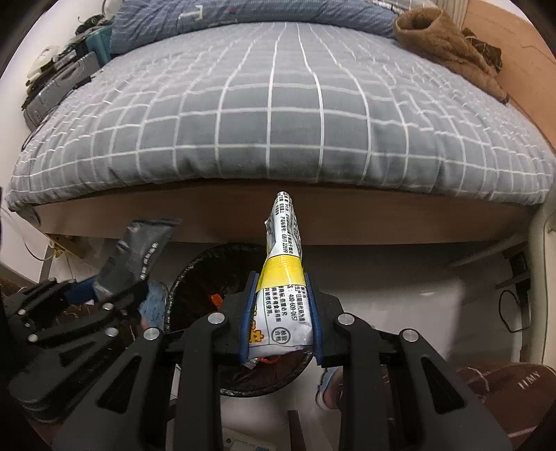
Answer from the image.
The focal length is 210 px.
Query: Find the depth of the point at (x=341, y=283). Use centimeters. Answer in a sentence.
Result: The camera sees the point at (x=341, y=283) at a depth of 60.4 centimeters.
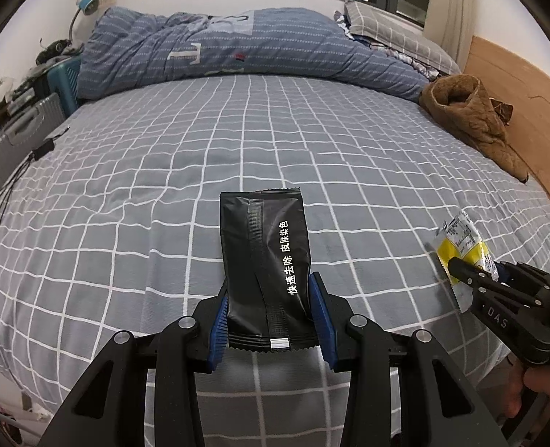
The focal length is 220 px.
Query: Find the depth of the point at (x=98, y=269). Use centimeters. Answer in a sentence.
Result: The camera sees the point at (x=98, y=269) at a depth of 16.3 centimeters.
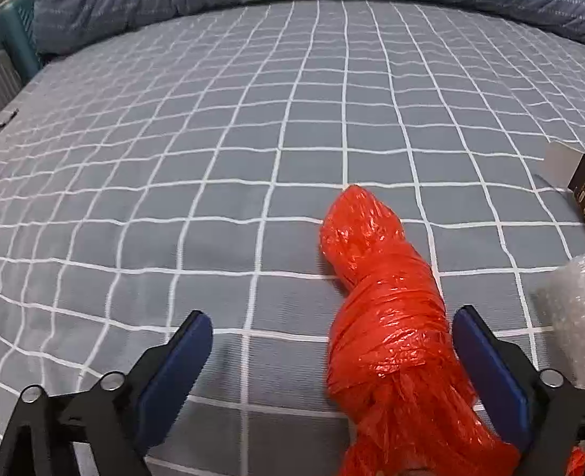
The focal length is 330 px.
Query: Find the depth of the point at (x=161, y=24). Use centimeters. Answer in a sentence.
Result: The camera sees the point at (x=161, y=24) at a depth of 57.4 centimeters.
